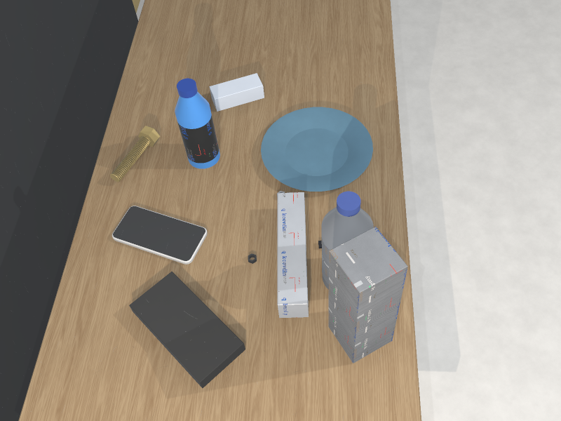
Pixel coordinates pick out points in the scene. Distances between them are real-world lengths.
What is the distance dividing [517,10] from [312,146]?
1694 mm

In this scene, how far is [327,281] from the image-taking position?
889mm

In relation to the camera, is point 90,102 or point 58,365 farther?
point 90,102

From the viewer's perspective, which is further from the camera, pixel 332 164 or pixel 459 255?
pixel 459 255

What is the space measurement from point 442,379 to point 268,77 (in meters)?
0.890

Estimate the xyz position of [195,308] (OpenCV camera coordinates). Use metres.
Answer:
(-0.121, 0.140, 0.874)

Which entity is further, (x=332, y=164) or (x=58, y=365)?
(x=332, y=164)

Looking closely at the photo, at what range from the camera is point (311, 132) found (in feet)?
3.552

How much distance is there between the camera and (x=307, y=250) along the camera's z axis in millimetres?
947

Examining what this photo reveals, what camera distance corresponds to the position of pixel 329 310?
822mm

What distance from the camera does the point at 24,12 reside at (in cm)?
122.2

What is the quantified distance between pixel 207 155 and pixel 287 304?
0.317 metres

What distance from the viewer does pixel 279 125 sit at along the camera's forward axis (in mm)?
1085

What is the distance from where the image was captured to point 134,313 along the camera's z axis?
902 millimetres

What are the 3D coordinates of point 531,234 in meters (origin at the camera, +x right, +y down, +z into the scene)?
(0.730, 0.070, 1.780)

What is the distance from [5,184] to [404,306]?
772mm

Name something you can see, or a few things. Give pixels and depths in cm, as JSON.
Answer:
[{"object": "bottle", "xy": [196, 125], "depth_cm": 97.0}, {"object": "phone", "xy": [160, 234], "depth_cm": 97.1}, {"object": "block", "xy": [237, 92], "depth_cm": 111.4}, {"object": "bolt", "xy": [135, 152], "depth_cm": 105.7}]

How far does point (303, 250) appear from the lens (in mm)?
898
